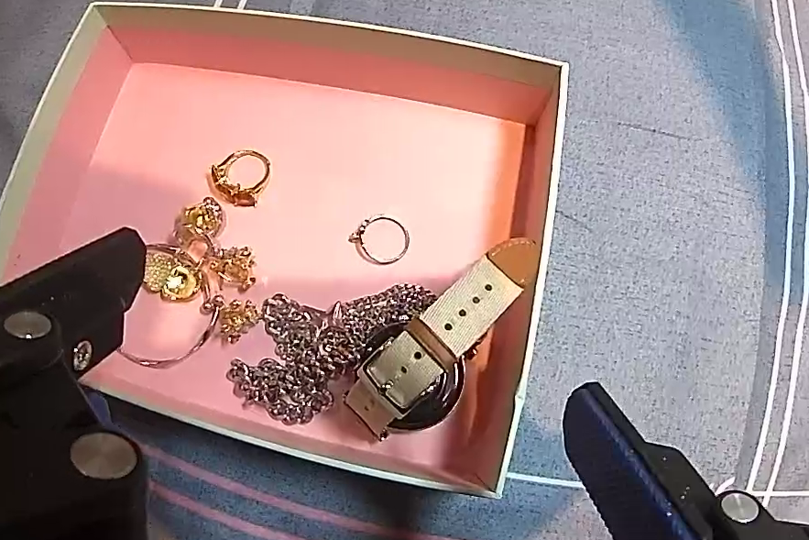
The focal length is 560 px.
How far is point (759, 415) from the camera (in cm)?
18.7
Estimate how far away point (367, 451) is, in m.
0.20
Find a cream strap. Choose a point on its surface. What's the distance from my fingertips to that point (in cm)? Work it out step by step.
Where the fingertips would meet: pixel (337, 381), depth ≈ 12.9 cm
Cream strap: pixel (428, 347), depth ≈ 15.1 cm
Forward = object depth − fingertip depth = 15.1 − 12.9 = 2.2 cm
Right of the fingertips ≈ 2.5 cm
Down from the fingertips ≈ -0.3 cm
Straight-line distance = √(forward² + right² + down²) = √(2.2² + 2.5² + (-0.3)²) = 3.3 cm
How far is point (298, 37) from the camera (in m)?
0.21
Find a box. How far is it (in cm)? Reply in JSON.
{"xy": [443, 136], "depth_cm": 23.2}
